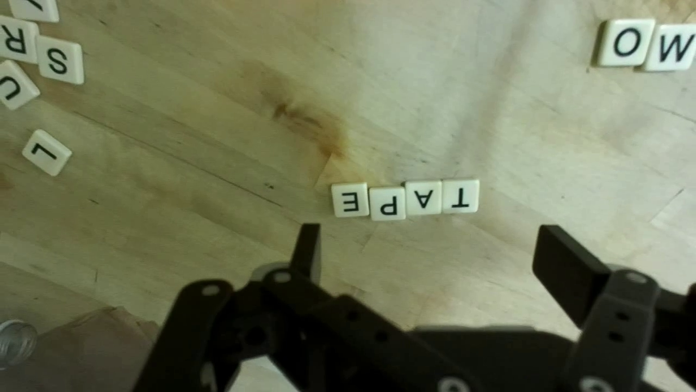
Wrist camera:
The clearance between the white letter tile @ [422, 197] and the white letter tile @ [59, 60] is 165 mm.
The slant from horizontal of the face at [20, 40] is 1 deg.
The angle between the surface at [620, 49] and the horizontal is 2 deg.
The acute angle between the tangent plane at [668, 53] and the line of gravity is 88 deg.
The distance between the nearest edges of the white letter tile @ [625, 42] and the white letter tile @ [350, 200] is 118 mm.
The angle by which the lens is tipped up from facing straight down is 26 deg.
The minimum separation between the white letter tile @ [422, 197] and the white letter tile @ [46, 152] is 176 mm.
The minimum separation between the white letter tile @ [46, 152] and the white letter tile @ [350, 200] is 138 mm.
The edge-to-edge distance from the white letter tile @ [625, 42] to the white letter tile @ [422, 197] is 86 mm.
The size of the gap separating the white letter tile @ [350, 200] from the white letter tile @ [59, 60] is 130 mm.
